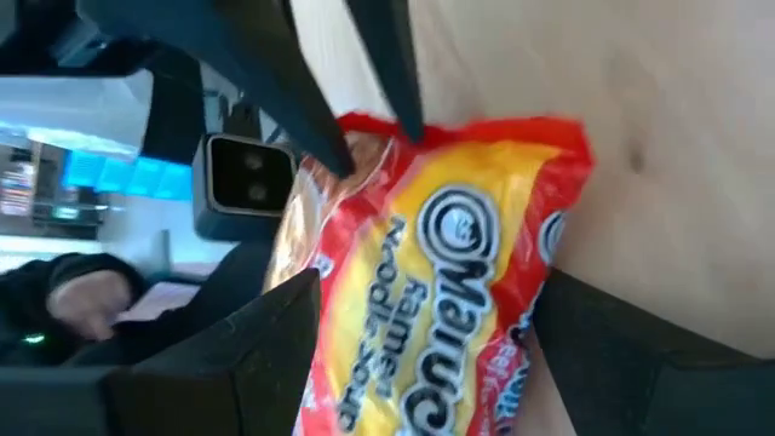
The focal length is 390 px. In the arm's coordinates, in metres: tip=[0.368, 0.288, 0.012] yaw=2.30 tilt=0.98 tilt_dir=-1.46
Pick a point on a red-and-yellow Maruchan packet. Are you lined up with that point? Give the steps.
Red-and-yellow Maruchan packet: pixel (426, 235)
Going straight down, the gripper lands at: (426, 283)
Gap right in the image ≈ 0.009 m
Gap up in the image ≈ 0.013 m
Image right, in the arm's axes = (cos(yaw), sin(yaw)) = (cos(2.30), sin(2.30)) = (-0.666, 0.746)
Image up, in the arm's axes = (-sin(yaw), cos(yaw)) = (-0.746, -0.666)
Move = gap right × image right + gap up × image up = 0.009 × (-0.666, 0.746) + 0.013 × (-0.746, -0.666) = (-0.016, -0.002) m
Target = tip + move = (0.368, 0.288) + (-0.016, -0.002) = (0.352, 0.286) m
Distance to move = √((-0.016)² + (-0.002)²) = 0.016 m
Lined up (within 0.02 m)? 0.016 < 0.02, so yes
